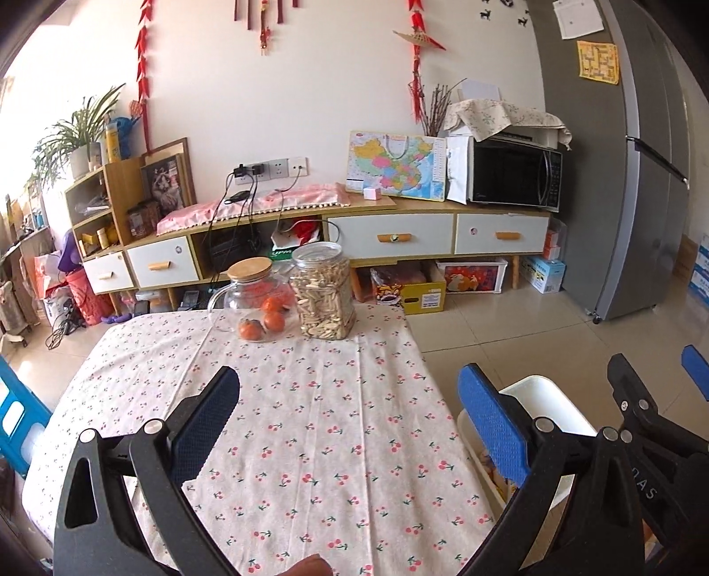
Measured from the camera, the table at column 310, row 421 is 331 millimetres away.
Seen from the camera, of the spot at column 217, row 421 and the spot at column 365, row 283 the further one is the spot at column 365, row 283.
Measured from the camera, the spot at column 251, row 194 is 1041 millimetres away.
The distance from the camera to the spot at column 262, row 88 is 907 millimetres.
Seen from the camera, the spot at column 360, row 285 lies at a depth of 1138 millimetres.
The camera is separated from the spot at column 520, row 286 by 1183 millimetres.
